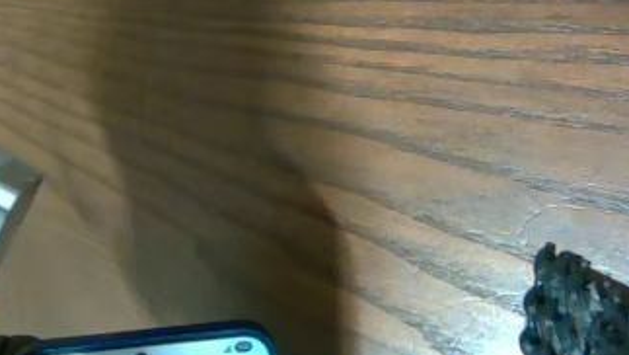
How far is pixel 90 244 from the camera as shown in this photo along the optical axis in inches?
11.10

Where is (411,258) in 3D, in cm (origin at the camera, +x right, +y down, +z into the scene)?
(2.6, 2.2, 18.6)

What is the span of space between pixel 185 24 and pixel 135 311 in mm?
123

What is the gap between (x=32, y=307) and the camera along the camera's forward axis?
0.321m

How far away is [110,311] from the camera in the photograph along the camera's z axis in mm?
277

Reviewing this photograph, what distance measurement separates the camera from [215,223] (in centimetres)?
23.2

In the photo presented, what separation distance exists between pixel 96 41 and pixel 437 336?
180 millimetres

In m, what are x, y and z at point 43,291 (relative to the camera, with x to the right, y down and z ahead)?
(-0.139, 0.060, 0.313)

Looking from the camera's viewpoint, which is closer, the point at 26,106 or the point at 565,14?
the point at 565,14

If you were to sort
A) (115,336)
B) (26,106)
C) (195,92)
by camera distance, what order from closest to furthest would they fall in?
(115,336) → (195,92) → (26,106)

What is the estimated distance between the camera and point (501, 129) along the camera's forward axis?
0.167 m

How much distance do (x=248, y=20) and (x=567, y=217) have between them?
11.2cm

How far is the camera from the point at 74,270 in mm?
292

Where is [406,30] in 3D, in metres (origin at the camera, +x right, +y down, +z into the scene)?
(0.024, -0.040, 0.178)

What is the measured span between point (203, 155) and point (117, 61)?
0.063m

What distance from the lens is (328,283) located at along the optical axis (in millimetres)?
205

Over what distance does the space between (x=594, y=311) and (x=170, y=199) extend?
17.8 centimetres

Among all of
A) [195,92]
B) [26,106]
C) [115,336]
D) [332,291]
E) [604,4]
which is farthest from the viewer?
[26,106]

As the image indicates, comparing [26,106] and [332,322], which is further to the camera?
[26,106]

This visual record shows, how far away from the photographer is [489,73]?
0.547ft

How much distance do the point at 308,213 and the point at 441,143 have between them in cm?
5.0

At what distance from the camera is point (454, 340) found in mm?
182
